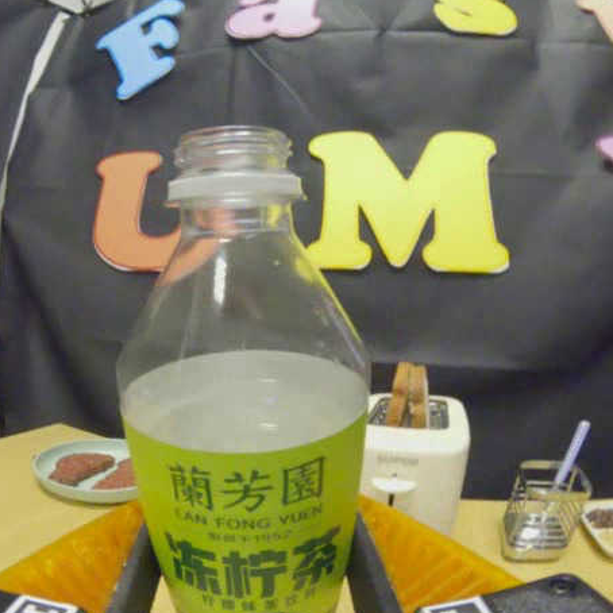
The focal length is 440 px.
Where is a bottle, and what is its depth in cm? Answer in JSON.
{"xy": [242, 367], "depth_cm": 9.5}
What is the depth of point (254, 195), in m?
0.10
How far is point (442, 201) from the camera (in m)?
0.60
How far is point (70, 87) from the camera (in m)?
0.86
